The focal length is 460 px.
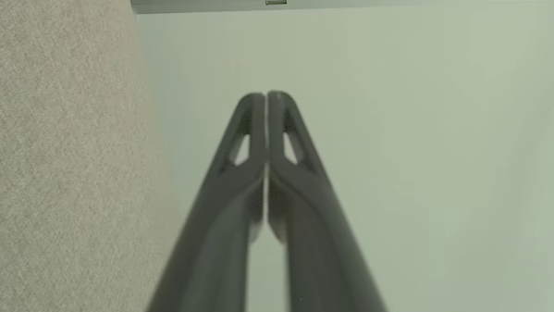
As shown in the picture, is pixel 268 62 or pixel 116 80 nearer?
pixel 116 80

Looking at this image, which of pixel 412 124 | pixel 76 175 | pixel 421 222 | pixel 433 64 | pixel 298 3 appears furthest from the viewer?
pixel 421 222

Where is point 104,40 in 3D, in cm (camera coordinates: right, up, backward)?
(-12.3, 8.2, -30.7)

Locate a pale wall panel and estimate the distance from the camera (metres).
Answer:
[446, 180], 0.928 metres

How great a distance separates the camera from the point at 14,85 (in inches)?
8.26

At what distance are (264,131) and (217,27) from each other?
0.694 m

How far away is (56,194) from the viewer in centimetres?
25.5

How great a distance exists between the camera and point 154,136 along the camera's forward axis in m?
0.421

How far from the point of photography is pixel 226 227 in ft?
0.232

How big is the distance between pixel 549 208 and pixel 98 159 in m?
0.945

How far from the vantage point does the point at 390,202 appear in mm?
977

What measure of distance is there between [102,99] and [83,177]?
2.26 inches

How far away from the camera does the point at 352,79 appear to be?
79.1 cm

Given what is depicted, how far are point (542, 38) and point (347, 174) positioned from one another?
422mm

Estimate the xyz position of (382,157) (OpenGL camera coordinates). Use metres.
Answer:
(0.205, -0.001, -0.902)

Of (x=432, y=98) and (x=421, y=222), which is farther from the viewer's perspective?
(x=421, y=222)

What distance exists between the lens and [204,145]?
0.905 m

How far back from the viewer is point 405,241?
3.453 feet
